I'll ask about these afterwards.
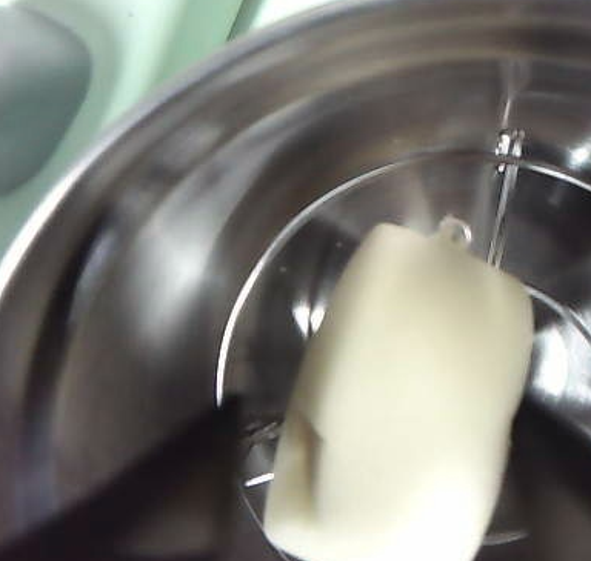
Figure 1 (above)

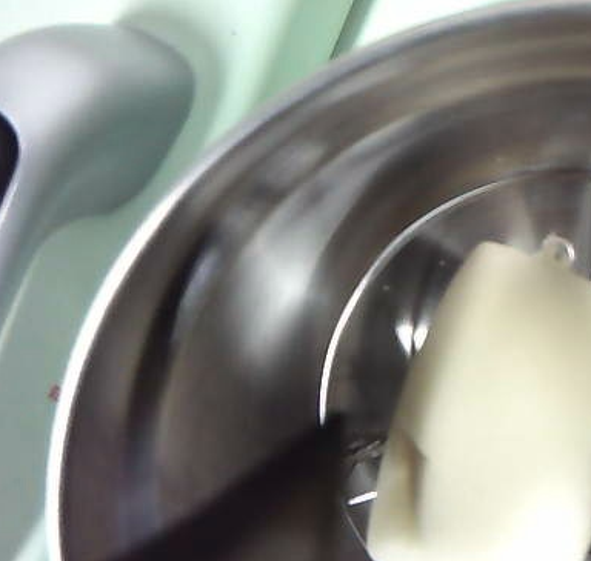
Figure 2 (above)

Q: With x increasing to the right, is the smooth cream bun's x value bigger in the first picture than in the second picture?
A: no
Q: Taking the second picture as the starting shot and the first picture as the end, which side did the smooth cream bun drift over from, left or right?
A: right
